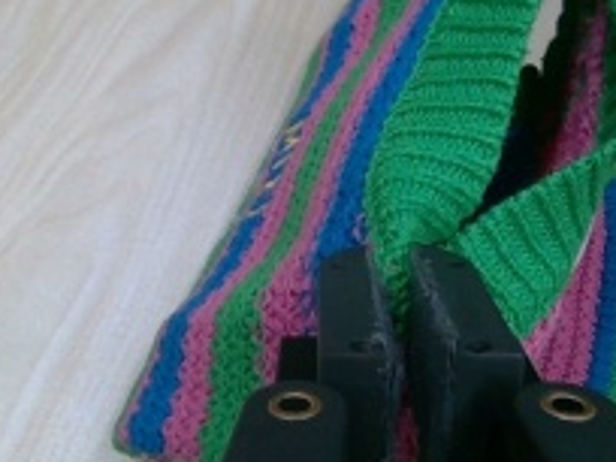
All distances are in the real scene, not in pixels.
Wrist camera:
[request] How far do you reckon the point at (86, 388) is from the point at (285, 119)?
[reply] approx 11.1 cm
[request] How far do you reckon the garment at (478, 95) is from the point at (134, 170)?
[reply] approx 14.7 cm
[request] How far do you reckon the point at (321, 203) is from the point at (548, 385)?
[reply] approx 5.7 cm
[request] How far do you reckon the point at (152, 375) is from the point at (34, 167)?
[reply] approx 10.0 cm
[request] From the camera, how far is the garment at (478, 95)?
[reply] It's about 10.6 cm away.
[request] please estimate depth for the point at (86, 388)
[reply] Looks like 19.0 cm.
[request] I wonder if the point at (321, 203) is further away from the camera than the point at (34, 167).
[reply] nope
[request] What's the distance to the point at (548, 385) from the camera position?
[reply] Roughly 7.3 cm from the viewpoint.
